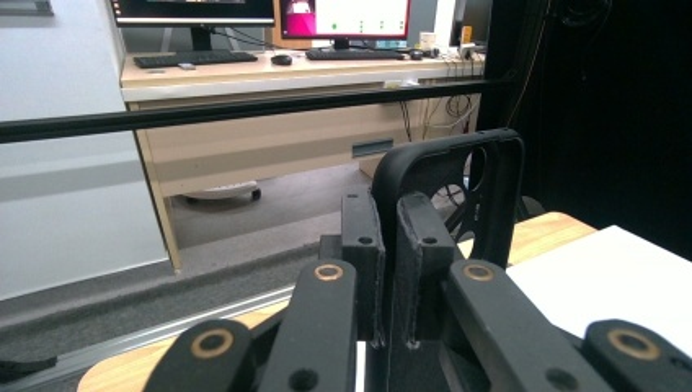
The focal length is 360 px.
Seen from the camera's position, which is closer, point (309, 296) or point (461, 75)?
point (309, 296)

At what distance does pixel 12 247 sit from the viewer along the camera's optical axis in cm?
110.8

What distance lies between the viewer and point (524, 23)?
1283mm

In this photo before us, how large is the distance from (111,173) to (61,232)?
259 mm

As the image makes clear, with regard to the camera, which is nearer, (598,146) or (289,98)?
(289,98)

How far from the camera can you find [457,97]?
5.559ft

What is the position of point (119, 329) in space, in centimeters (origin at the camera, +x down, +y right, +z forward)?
(44.9, -76.5, 118.3)

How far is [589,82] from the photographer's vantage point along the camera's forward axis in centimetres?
134.3

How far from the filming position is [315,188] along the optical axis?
2.050 metres

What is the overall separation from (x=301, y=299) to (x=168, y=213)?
147.8cm

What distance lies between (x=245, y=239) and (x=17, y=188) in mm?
807

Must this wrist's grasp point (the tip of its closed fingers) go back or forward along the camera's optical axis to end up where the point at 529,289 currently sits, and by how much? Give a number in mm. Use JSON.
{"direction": "forward", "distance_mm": 361}

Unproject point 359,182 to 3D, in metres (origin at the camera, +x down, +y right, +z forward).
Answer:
(-0.083, 0.078, 2.143)

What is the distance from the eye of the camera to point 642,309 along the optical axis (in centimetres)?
44.8

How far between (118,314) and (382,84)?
1308 millimetres

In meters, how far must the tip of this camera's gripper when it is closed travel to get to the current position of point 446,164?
0.041

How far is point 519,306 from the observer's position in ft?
0.199

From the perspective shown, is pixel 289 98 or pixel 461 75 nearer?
pixel 289 98

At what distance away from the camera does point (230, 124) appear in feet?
4.218

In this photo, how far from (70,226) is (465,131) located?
1704mm

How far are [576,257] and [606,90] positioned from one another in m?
1.079

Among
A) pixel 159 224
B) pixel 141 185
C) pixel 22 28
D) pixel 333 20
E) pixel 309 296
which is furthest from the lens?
pixel 333 20

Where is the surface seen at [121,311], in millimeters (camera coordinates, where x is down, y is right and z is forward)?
(409, -799, 1246)

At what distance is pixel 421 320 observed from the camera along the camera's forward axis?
8.2 cm

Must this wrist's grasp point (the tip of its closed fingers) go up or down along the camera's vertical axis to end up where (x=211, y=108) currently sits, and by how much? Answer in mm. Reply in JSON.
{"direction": "up", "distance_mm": 234}

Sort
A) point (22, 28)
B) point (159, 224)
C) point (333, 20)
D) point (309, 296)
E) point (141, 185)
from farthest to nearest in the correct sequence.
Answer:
point (333, 20), point (159, 224), point (141, 185), point (22, 28), point (309, 296)

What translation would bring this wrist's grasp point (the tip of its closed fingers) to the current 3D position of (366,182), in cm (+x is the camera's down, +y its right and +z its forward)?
(-9.0, 10.7, 202.9)
